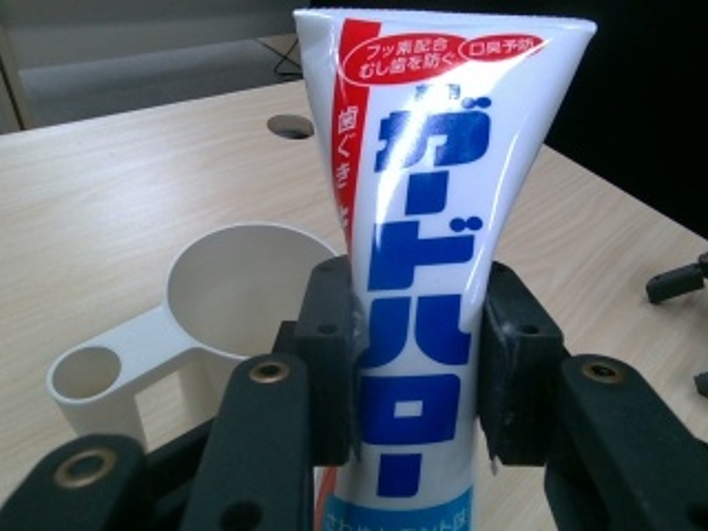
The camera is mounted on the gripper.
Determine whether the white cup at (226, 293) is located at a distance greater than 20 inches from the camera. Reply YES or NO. NO
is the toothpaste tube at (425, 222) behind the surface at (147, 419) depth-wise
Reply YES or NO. NO
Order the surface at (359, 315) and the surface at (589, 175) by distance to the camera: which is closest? the surface at (359, 315)
